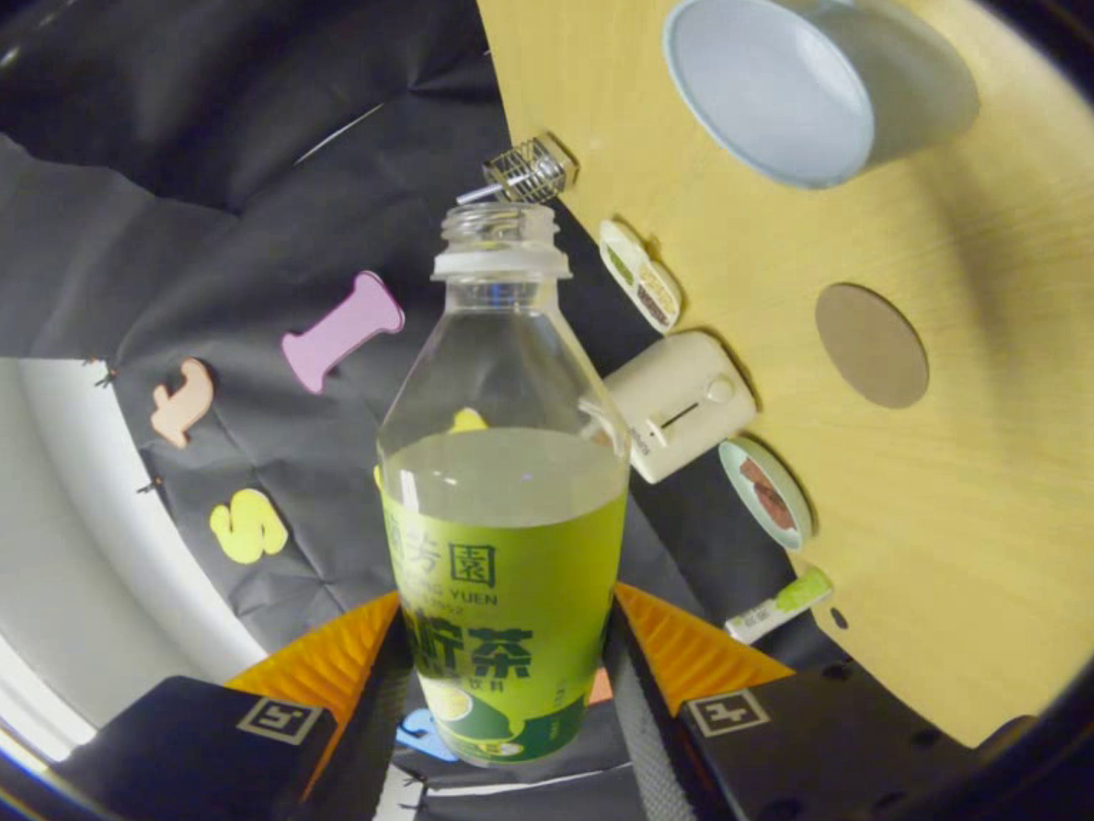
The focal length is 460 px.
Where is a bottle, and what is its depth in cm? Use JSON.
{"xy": [501, 437], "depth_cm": 8.5}
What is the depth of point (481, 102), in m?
0.78
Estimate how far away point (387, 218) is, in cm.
85.9
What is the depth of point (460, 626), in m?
0.09
